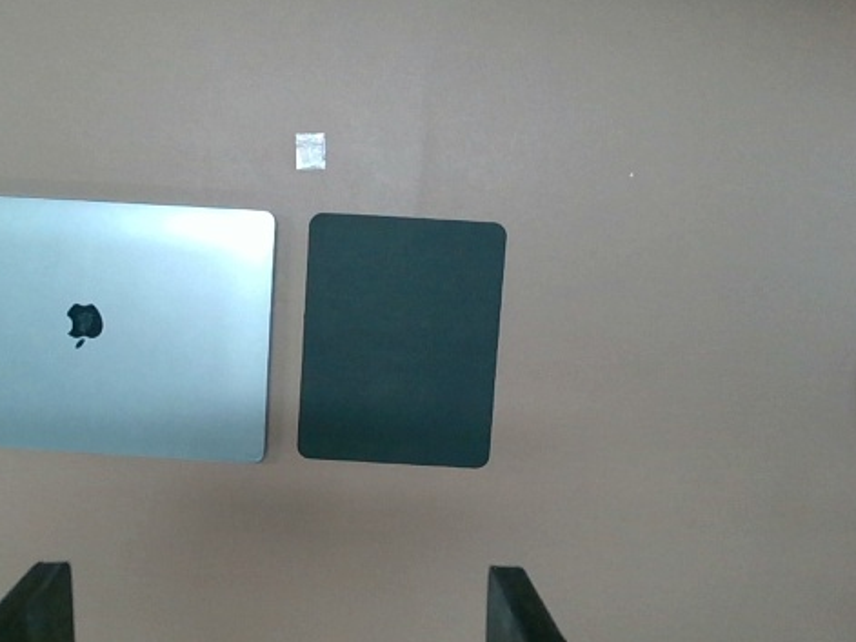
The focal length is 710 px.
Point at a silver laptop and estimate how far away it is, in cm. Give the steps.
Location: (95, 326)
Endpoints: (81, 450), (95, 202)
Size in the image = sqrt((95 - 81)^2 + (450 - 202)^2) = 248 px
True size: about 21.0 cm
Distance from the camera = focal length * true size / size in the image = 710 * 21.0 / 248 = 60.1 cm
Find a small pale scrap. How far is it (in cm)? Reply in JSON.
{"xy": [309, 144], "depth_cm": 57.9}
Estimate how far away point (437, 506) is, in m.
0.60
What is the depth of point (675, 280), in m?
0.58
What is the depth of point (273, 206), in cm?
58.4
